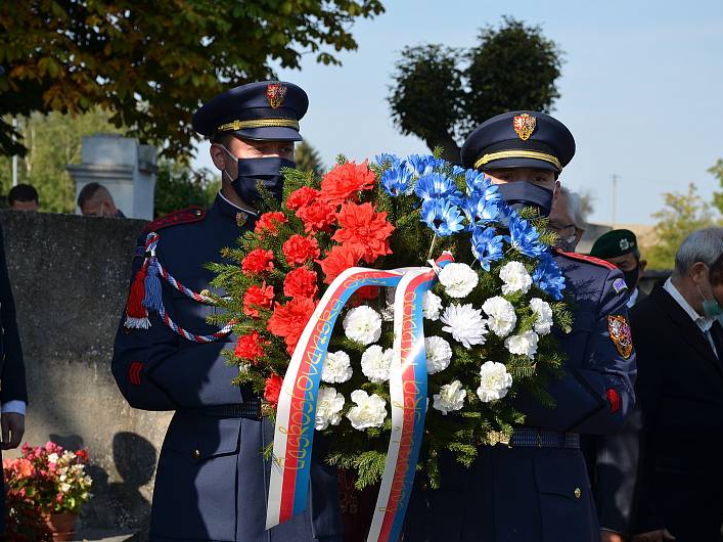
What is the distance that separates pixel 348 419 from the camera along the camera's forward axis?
108 inches

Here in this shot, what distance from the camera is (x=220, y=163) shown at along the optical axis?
3.63 metres

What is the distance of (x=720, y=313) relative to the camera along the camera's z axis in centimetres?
514

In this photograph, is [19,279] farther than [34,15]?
No

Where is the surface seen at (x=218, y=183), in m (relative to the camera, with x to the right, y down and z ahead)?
(-3.27, -2.00, 25.14)

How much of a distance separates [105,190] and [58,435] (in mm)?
3661

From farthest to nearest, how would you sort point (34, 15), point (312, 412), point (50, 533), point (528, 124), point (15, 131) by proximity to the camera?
point (15, 131), point (34, 15), point (50, 533), point (528, 124), point (312, 412)

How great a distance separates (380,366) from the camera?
264 centimetres

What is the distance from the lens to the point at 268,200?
10.1 ft

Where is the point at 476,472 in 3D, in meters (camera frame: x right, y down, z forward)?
(0.33, 0.58, 3.14)

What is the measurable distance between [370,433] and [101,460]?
12.7 ft

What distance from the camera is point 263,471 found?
3.22 m

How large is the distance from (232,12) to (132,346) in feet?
28.5

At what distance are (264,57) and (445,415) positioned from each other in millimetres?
9854

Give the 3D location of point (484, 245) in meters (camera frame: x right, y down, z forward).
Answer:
(0.31, -0.06, 2.80)

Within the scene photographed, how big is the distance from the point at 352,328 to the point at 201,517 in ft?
2.87

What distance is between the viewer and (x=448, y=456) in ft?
10.3

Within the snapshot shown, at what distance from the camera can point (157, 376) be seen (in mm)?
3189

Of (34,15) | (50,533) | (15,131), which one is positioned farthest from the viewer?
(15,131)

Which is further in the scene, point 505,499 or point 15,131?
point 15,131

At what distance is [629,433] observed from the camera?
171 inches

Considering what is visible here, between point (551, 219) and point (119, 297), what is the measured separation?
2587mm

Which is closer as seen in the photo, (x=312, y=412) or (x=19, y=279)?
(x=312, y=412)
